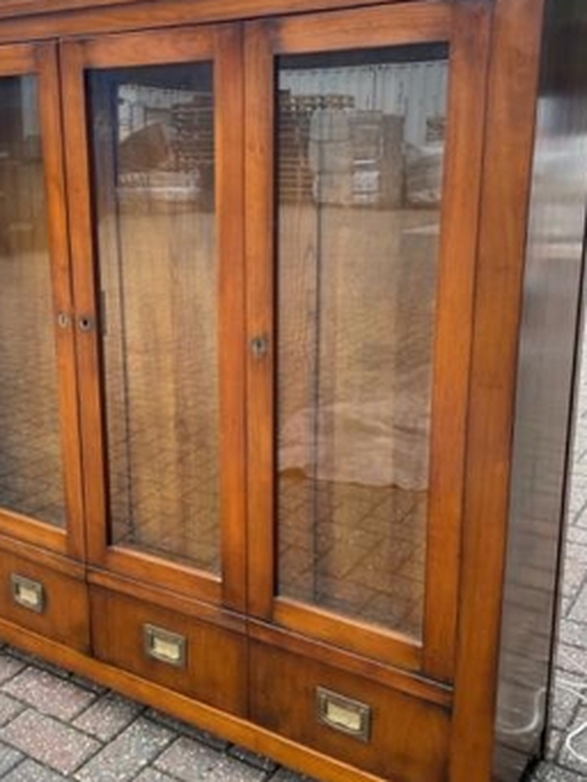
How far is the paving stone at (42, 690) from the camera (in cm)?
220.5
